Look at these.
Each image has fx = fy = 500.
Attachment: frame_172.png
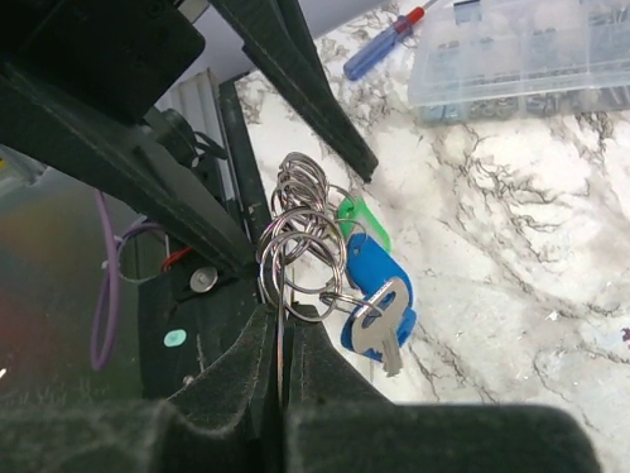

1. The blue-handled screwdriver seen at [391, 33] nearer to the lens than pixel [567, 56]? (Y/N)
N
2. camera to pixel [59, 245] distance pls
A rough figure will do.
approximately 24 inches
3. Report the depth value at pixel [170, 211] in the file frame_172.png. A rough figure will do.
approximately 5 inches
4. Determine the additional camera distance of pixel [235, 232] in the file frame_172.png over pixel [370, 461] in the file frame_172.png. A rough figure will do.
approximately 5 inches
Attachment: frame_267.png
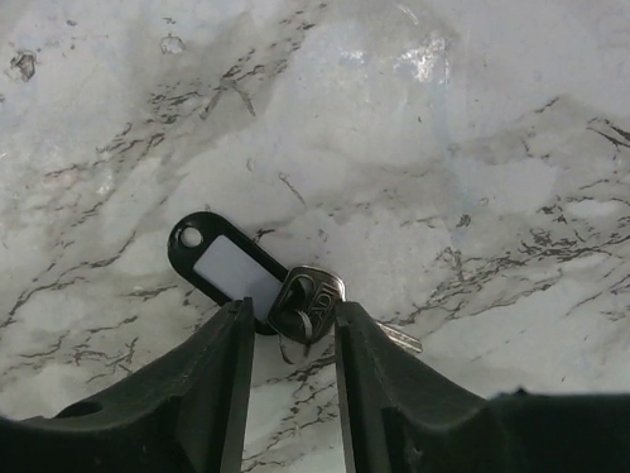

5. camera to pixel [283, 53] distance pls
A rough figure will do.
approximately 6 inches
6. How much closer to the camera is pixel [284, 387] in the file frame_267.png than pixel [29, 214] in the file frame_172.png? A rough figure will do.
20 inches
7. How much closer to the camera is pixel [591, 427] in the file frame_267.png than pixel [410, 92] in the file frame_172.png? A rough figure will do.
17 inches
